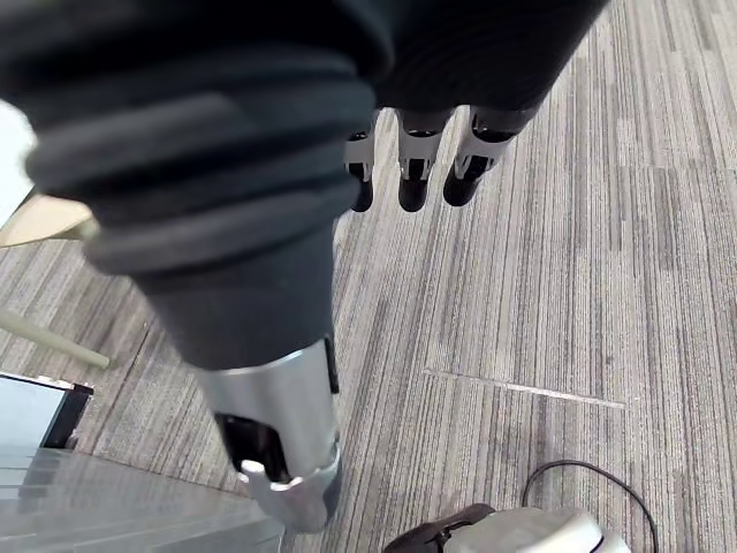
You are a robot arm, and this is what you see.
Looking through the camera, the spot at pixel (370, 448) is about fifty-nine centimetres away.
In this image, the depth of the spot at pixel (308, 157) is roughly five centimetres.
Between the spot at pixel (249, 529) and the spot at pixel (204, 415), the lens is nearest to the spot at pixel (249, 529).
The spot at pixel (548, 437) sits fifty-four centimetres from the camera.
The spot at pixel (308, 157) and the spot at pixel (249, 529) are fifty-three centimetres apart.
The distance from the camera to the spot at pixel (713, 536) is forty-five centimetres.
